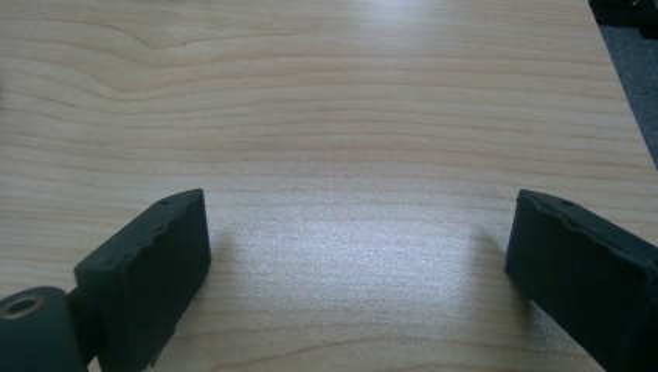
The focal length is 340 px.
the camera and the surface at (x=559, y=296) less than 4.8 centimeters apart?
Nope
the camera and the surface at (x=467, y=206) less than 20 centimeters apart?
Yep
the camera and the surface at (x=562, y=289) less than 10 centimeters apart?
Yep
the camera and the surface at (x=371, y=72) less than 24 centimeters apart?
Yep
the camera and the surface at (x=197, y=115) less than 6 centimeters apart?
Nope
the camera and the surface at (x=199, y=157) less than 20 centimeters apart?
Yep
